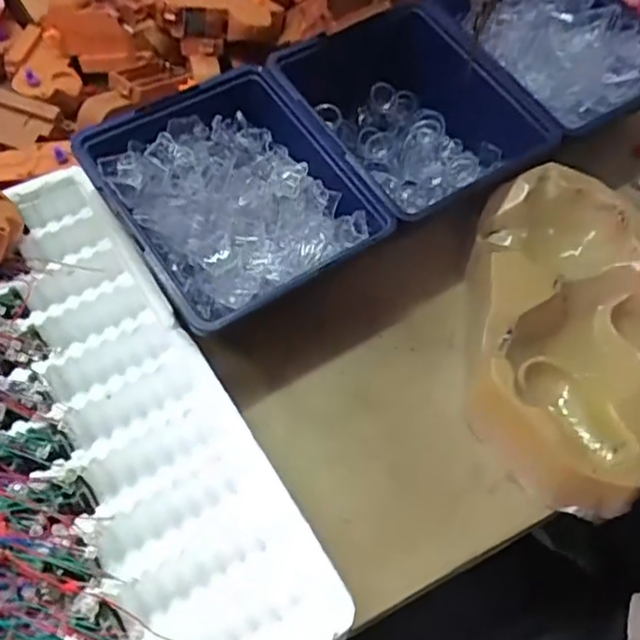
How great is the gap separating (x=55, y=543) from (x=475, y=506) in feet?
0.722

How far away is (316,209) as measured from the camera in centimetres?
41.9

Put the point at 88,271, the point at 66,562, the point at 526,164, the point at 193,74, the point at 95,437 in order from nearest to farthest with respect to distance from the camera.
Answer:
1. the point at 66,562
2. the point at 95,437
3. the point at 88,271
4. the point at 526,164
5. the point at 193,74

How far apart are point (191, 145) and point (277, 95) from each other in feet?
0.233

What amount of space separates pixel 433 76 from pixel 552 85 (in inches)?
3.58

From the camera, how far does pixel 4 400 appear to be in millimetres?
333

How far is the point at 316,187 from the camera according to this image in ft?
1.398

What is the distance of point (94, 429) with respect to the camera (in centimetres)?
35.7

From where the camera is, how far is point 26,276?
39.2cm

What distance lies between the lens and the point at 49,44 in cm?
53.9

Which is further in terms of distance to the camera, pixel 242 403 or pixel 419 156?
pixel 419 156

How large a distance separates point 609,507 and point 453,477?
0.081 m

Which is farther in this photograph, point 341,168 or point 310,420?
point 341,168

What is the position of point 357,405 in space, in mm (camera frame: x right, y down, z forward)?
(22, 51, 382)

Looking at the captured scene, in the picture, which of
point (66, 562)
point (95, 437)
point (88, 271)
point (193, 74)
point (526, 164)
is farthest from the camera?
point (193, 74)

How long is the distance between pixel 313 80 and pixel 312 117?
6.5cm

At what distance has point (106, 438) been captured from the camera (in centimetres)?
36.4

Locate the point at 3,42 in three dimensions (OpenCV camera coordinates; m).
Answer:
(-0.267, -0.233, 0.540)

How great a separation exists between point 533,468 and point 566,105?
27.9 centimetres

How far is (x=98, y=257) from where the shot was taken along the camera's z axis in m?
0.404

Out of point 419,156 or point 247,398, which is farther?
point 419,156

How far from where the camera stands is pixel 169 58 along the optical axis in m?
0.536

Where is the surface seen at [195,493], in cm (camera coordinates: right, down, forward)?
(-6.7, 9.3, 34.0)
